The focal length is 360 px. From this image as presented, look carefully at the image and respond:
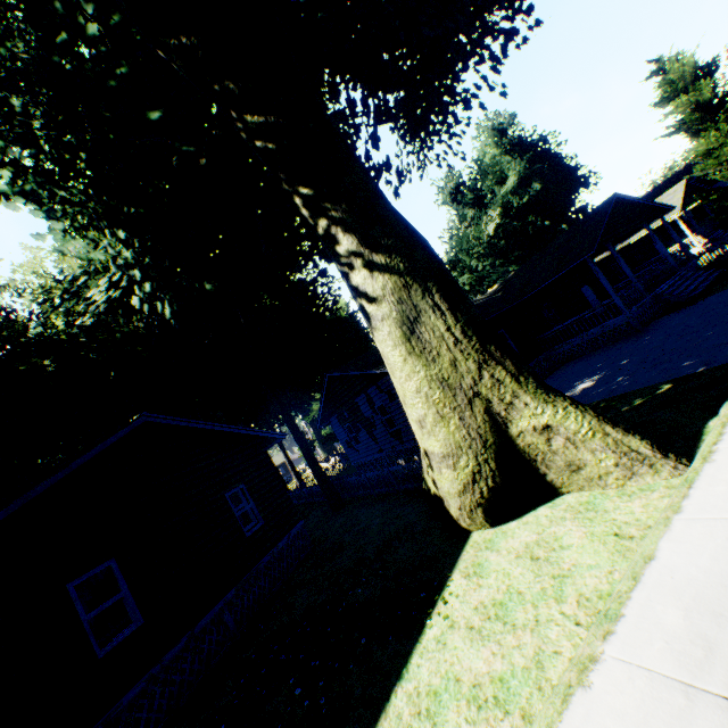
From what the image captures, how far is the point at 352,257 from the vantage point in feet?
29.9

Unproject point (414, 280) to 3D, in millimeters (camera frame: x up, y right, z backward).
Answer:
(1916, 1160, -8344)

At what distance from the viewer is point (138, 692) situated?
7516 mm

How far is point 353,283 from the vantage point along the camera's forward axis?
939 centimetres

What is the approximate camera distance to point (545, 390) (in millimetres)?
7250

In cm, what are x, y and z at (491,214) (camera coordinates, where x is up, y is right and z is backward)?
(1904, 1629, -4634)

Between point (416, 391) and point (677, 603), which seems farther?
point (416, 391)

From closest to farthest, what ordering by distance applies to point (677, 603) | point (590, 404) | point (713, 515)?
point (677, 603)
point (713, 515)
point (590, 404)

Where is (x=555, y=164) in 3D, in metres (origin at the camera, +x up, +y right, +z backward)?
(27.39, 26.30, -49.94)

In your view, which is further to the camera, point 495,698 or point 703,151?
point 703,151

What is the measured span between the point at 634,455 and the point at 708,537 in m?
2.05

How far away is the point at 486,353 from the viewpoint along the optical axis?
304 inches

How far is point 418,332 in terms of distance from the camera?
8.41m

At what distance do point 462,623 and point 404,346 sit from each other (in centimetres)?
529

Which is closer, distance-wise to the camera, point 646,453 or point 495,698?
point 495,698

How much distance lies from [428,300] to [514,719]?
6.81m

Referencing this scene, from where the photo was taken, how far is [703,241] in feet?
104

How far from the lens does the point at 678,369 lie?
32.8ft

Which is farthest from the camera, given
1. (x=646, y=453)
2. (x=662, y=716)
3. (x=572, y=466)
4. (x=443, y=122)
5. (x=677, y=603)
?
(x=443, y=122)

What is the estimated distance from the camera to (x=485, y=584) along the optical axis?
19.5 ft

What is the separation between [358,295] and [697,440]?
7.31 m

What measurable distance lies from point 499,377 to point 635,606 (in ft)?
14.2

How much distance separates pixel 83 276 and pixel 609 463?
18.2 metres
